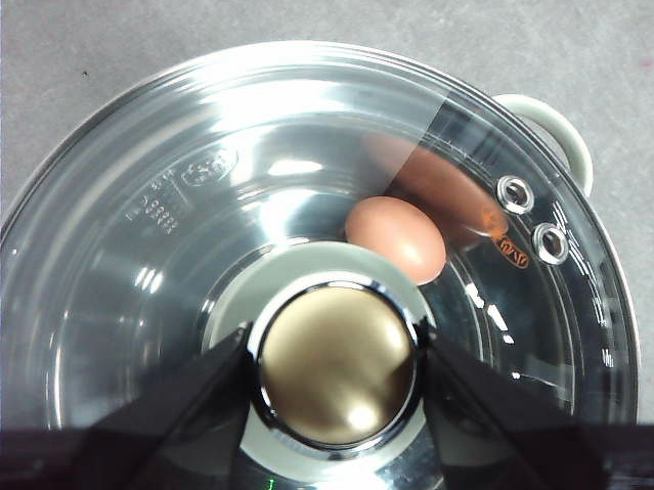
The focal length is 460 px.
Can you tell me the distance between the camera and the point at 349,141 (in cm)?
20.8

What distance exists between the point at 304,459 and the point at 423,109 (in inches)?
5.73

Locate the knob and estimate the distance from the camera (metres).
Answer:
(337, 361), 0.111 metres

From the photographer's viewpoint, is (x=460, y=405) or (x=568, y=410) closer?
(x=460, y=405)

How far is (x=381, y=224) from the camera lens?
211 millimetres

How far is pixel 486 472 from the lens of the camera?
9.0 cm

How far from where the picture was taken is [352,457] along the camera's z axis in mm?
108

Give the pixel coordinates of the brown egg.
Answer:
[398, 237]

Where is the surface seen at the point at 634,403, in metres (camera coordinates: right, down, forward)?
(0.118, 0.061, 0.177)

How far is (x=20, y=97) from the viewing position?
332mm

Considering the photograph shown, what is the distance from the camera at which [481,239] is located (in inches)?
8.31

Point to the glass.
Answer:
(155, 234)

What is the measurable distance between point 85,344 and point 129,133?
0.275 feet

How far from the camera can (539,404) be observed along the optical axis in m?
0.086

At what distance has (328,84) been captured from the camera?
0.191 meters

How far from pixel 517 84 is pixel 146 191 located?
0.996 feet

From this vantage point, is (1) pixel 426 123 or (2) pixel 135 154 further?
(1) pixel 426 123

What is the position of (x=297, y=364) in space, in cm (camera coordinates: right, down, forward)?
(-0.7, 2.9, 11.1)

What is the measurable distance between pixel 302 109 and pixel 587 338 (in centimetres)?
15.1
